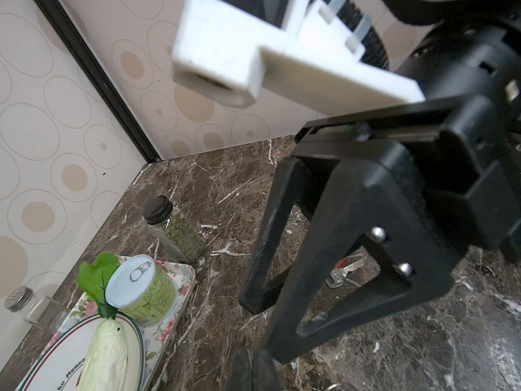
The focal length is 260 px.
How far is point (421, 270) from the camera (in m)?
0.103
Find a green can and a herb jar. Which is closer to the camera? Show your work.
Green can: at (141, 290), depth ≈ 33.4 cm
Herb jar: at (174, 227), depth ≈ 38.1 cm
Comparison: 33.4 < 38.1
Closer: green can
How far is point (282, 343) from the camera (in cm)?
10.9
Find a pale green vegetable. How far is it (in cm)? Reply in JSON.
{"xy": [105, 369], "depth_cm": 29.6}
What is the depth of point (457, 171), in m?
0.082
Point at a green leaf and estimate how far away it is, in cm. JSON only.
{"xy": [95, 274], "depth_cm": 34.8}
